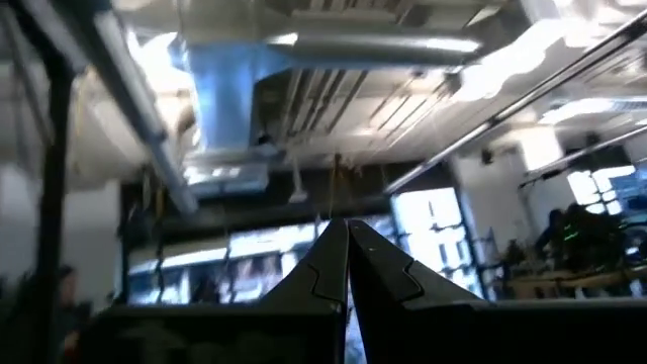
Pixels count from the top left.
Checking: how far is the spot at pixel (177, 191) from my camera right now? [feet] 12.7 ft
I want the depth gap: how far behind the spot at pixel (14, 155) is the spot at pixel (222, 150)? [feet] 5.3 ft
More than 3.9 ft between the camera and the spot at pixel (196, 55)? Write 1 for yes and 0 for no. 1
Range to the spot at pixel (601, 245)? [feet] 10.4 ft
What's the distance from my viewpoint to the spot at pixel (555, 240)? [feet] 12.2 ft
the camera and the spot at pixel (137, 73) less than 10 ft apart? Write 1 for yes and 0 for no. 1
